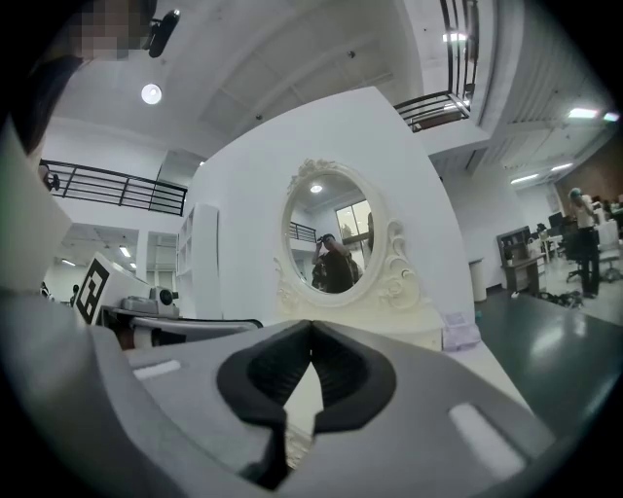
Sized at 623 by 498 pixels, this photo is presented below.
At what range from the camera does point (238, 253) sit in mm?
1083

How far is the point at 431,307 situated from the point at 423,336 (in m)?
0.137

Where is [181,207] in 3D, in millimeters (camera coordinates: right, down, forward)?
(-3171, -1014, 2786)

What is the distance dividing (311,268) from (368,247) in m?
0.294

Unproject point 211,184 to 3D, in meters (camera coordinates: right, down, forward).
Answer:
(-1.374, -0.890, 1.675)

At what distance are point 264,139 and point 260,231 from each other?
0.870 m

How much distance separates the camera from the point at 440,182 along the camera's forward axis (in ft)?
1.400

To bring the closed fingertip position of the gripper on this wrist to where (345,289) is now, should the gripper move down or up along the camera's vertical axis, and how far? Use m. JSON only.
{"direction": "down", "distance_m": 0.115}

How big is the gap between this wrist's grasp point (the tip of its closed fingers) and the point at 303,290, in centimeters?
58.7

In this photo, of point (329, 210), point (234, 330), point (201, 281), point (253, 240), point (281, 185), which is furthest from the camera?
point (201, 281)

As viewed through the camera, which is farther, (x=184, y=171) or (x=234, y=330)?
(x=184, y=171)

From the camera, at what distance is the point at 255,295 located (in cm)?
91.5

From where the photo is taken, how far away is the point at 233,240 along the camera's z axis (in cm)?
114.4

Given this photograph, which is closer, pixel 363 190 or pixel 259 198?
pixel 363 190

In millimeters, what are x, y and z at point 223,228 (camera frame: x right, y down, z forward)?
(-858, -206, 1280)

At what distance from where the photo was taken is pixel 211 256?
1245mm

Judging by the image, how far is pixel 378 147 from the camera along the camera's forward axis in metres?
0.557

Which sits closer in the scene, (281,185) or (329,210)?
(329,210)

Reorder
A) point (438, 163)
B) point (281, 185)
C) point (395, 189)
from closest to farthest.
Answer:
point (395, 189), point (281, 185), point (438, 163)

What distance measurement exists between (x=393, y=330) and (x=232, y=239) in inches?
49.36

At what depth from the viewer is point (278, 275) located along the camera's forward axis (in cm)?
80.0

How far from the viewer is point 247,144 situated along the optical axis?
4.127 feet

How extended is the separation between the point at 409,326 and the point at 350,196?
537 mm

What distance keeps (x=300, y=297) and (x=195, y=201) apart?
2.671 m

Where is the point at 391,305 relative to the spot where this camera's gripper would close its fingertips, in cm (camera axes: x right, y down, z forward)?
(28.7, 14.7, 35.7)

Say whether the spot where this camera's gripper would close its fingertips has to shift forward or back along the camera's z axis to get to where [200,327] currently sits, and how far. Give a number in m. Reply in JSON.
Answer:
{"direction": "back", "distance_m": 0.025}

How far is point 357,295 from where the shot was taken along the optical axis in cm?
52.7
